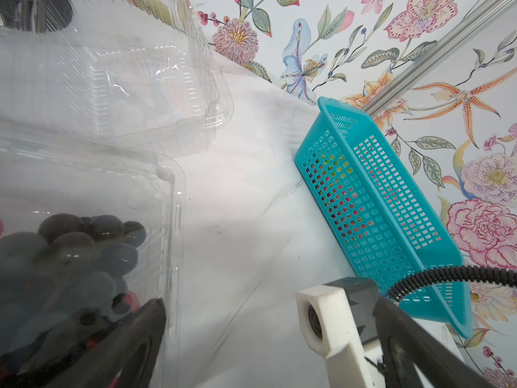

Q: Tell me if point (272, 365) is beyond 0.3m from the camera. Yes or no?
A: no
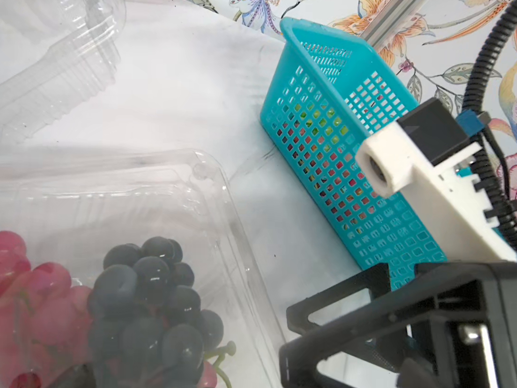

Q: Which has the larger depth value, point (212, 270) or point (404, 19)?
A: point (404, 19)
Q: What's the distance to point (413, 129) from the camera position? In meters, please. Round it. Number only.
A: 0.17
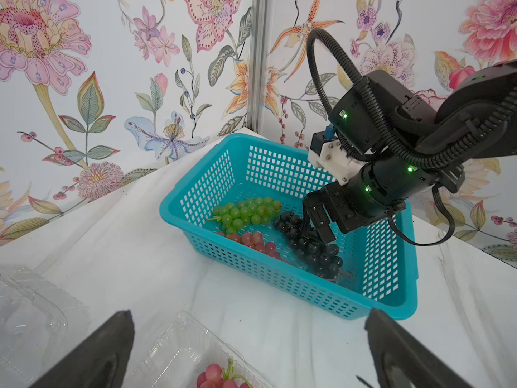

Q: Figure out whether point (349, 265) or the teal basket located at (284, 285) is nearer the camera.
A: teal basket located at (284, 285)
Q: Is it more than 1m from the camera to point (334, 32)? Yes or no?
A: no
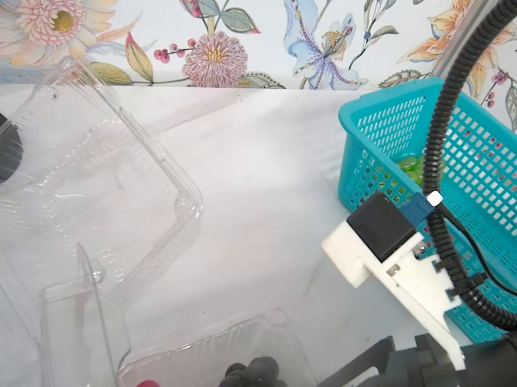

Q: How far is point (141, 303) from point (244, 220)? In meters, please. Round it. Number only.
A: 0.13
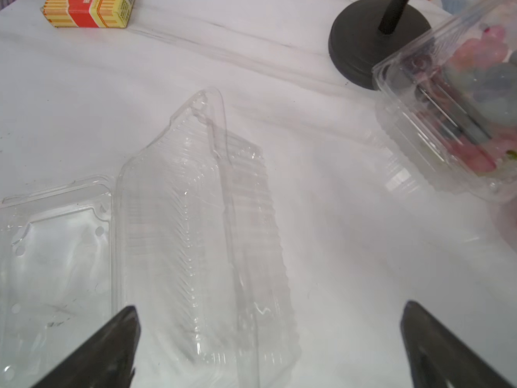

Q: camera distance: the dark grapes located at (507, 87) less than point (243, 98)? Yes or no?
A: yes
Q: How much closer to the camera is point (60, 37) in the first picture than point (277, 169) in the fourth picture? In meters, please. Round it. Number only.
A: 0.22
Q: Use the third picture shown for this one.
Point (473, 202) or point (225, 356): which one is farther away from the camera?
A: point (473, 202)
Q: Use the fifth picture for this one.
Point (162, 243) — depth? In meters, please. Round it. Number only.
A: 0.24
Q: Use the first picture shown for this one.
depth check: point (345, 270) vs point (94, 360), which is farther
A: point (345, 270)
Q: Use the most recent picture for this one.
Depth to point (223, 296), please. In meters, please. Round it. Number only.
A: 0.22
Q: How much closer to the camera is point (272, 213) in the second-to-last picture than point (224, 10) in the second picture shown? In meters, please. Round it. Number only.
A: 0.11
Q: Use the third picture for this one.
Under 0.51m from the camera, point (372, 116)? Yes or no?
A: yes
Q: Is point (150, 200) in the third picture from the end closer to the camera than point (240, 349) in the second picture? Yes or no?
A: no
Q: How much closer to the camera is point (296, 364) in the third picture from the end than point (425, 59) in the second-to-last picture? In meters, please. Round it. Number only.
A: 0.37
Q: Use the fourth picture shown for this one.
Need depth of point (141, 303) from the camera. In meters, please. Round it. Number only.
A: 0.30
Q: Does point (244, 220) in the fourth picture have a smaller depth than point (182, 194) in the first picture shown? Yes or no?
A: no
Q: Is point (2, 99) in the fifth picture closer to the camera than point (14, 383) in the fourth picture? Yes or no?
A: no
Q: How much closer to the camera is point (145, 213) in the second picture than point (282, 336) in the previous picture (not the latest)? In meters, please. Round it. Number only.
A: 0.08
